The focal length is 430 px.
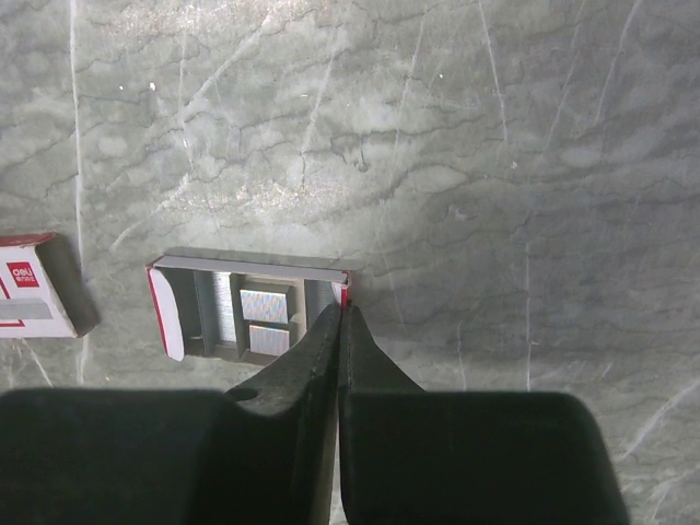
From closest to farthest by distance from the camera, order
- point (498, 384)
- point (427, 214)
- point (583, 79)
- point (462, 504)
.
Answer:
point (462, 504) < point (583, 79) < point (427, 214) < point (498, 384)

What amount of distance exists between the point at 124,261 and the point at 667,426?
20.5 centimetres

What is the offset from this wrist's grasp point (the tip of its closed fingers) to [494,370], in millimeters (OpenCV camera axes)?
(54, 21, 3)

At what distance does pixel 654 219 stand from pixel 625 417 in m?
0.075

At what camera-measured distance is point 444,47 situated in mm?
111

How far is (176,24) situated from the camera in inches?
4.68

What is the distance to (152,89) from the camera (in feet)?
0.420

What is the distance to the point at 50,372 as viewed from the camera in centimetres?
19.1

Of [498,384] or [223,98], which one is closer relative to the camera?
[223,98]

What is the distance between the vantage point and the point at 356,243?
139 millimetres

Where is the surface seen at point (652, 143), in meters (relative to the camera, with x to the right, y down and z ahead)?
(0.078, -0.031, 0.113)

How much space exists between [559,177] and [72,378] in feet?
0.695

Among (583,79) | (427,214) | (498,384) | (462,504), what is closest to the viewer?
(462,504)

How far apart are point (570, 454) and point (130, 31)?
145 millimetres

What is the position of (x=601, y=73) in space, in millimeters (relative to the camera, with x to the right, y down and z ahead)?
(62, -47, 108)

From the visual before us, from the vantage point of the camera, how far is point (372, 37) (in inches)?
4.44

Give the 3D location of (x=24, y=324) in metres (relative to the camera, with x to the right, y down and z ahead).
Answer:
(-0.128, 0.025, 0.163)

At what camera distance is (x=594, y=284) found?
133mm

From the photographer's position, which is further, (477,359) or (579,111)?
(477,359)

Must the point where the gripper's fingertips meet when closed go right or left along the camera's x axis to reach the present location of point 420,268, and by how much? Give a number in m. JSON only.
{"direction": "right", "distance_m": 0.026}

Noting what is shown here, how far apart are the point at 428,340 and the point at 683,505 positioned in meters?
0.123

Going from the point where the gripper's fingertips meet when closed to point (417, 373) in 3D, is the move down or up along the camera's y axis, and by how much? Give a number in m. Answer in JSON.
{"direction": "down", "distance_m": 0.023}

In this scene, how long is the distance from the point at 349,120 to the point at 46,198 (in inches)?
4.45

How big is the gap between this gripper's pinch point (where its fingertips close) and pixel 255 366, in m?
0.047

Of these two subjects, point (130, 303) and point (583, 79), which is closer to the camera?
point (583, 79)

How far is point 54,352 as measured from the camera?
0.185m

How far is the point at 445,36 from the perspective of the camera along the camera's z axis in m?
0.110
